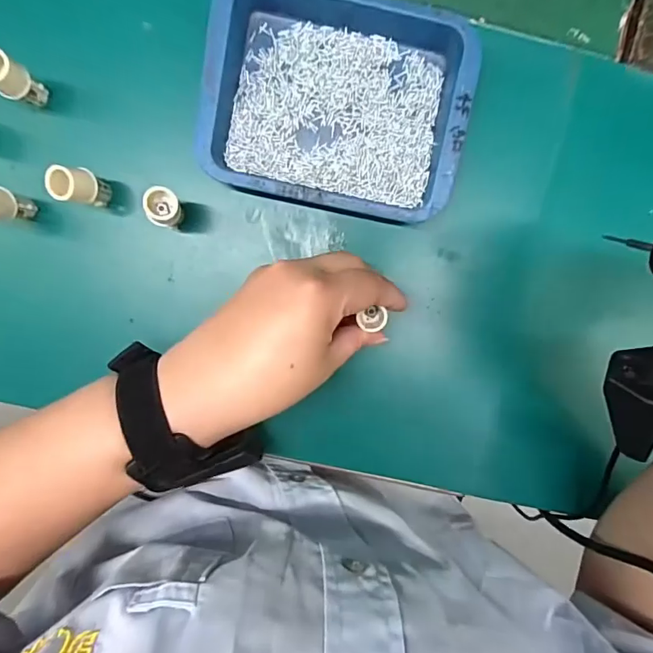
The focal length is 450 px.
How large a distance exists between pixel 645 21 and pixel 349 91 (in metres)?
0.19

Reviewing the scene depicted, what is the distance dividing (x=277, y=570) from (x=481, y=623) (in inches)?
3.74

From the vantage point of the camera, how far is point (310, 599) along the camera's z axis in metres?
0.18

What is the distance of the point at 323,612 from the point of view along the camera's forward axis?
178 millimetres

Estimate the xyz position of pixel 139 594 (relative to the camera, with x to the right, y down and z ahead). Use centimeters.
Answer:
(-7.5, 10.7, 17.7)

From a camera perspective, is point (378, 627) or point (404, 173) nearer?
point (378, 627)

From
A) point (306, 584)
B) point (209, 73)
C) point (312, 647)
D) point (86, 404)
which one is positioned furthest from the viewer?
point (209, 73)

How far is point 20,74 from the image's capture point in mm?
265

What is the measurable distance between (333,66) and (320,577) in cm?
28.8

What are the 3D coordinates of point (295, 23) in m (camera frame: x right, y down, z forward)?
(-0.019, -0.187, 0.288)

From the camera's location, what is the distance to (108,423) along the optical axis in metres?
0.22

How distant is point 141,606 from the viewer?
6.76 inches

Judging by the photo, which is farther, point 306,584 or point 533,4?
point 533,4

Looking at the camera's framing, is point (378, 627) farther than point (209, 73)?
No

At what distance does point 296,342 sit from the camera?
0.741 feet

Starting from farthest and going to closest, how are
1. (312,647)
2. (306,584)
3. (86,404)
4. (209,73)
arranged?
1. (209,73)
2. (86,404)
3. (306,584)
4. (312,647)

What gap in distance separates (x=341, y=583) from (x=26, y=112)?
337 mm

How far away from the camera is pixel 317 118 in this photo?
0.29 meters

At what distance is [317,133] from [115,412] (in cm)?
20.5

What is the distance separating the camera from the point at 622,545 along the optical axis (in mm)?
259

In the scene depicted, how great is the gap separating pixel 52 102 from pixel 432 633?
0.37 metres

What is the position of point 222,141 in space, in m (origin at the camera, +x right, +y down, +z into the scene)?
(-0.064, -0.113, 0.284)

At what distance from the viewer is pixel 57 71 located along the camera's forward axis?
0.29 meters
